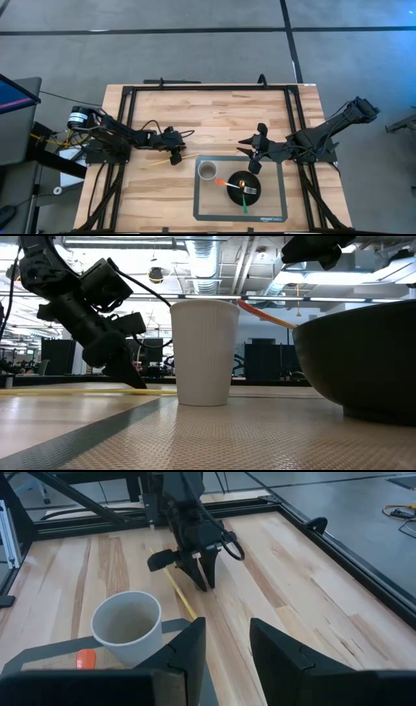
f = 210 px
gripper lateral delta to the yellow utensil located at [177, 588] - 0.076 metres left.
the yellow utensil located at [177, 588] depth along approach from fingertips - 0.317 metres.
